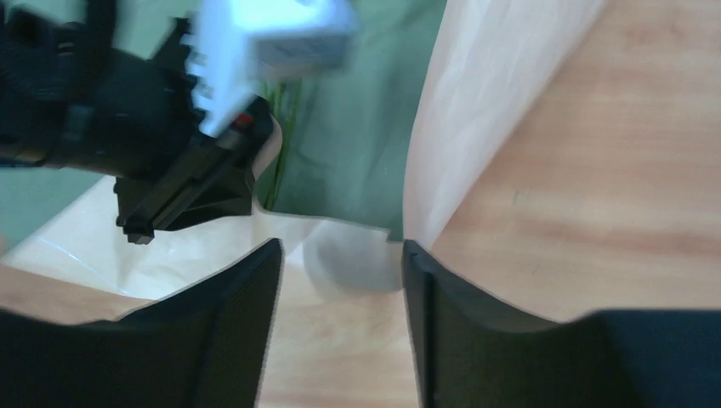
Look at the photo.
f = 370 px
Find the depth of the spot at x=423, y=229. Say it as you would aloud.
twenty-six centimetres
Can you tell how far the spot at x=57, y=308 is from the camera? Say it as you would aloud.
twenty-seven centimetres
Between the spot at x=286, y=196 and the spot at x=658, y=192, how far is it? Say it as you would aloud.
twenty-eight centimetres
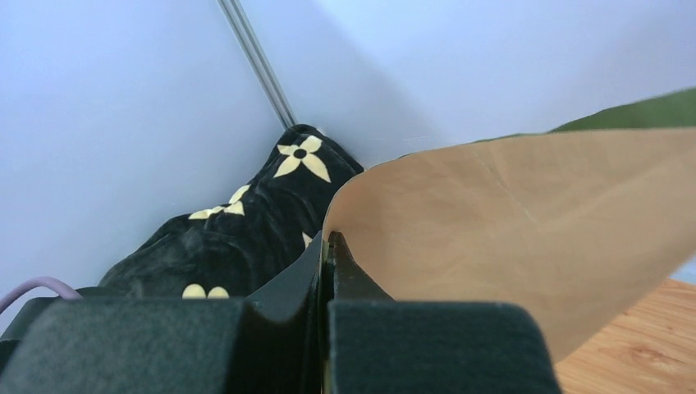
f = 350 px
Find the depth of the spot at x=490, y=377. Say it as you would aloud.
three centimetres
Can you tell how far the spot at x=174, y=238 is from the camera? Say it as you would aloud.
sixty-eight centimetres
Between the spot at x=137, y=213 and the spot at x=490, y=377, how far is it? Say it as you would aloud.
seventy-nine centimetres
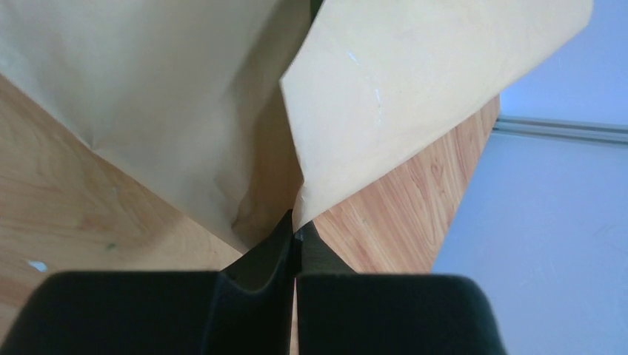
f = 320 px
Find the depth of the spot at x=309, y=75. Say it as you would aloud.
seventeen centimetres
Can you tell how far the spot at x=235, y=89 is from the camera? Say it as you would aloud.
sixteen centimetres
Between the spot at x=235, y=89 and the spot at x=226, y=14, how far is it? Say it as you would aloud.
four centimetres
